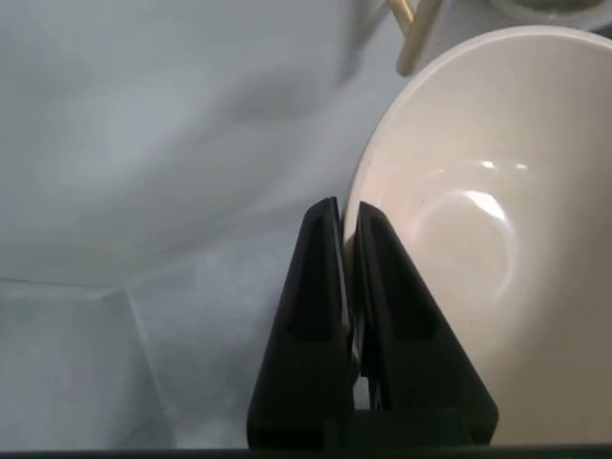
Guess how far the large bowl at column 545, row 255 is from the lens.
About 0.151 metres.

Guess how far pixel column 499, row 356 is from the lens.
About 0.146 metres.

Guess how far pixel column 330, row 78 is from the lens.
About 0.259 metres.

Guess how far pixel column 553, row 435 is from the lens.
About 0.125 metres.

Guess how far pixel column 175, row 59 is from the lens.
About 0.186 metres.

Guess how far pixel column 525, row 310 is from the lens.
About 0.150 metres.

